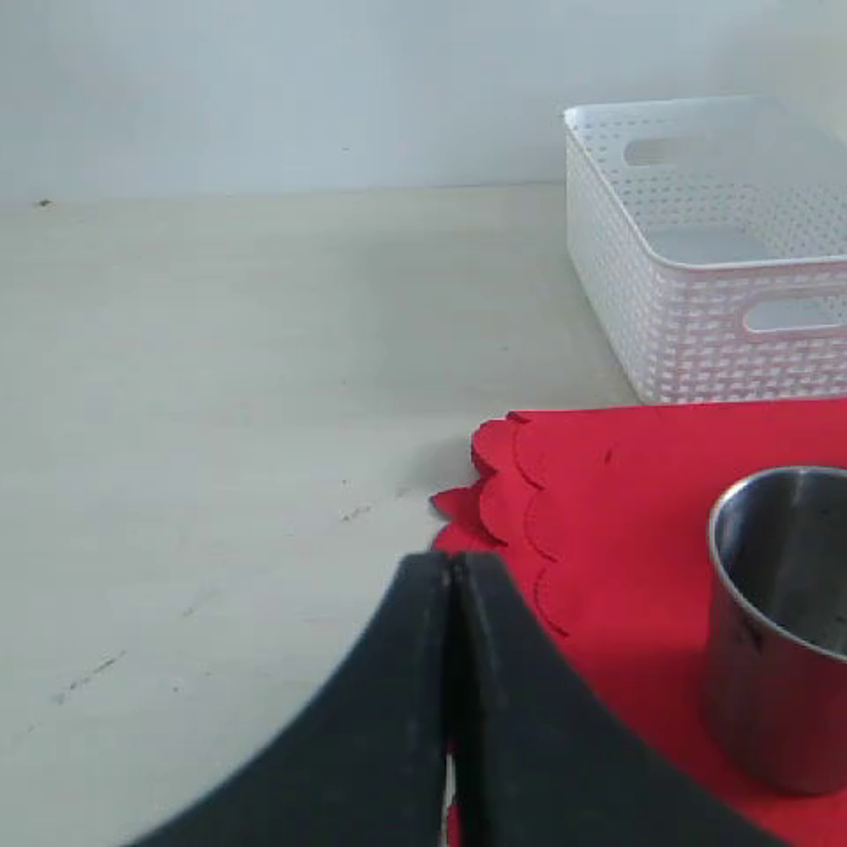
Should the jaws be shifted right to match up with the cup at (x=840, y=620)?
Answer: yep
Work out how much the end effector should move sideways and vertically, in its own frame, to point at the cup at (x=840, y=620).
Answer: 131 mm right and 107 mm down
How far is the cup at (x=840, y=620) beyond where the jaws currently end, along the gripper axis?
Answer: approx. 149 mm
